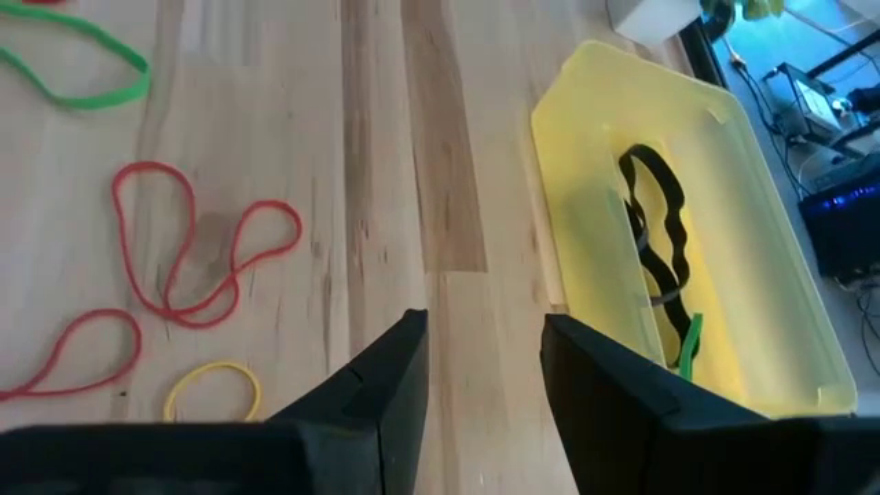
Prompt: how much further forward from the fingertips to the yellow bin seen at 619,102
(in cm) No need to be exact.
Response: Still 28 cm.

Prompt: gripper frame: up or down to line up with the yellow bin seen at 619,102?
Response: It's up.

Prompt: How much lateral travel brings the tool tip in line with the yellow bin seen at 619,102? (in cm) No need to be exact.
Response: About 12 cm to the right.

